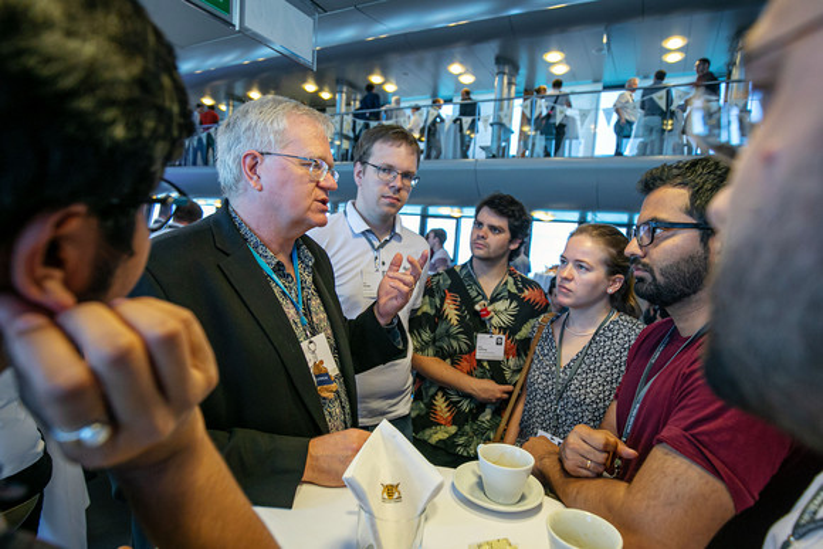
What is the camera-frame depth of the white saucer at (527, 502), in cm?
128.5
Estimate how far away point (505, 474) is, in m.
1.213
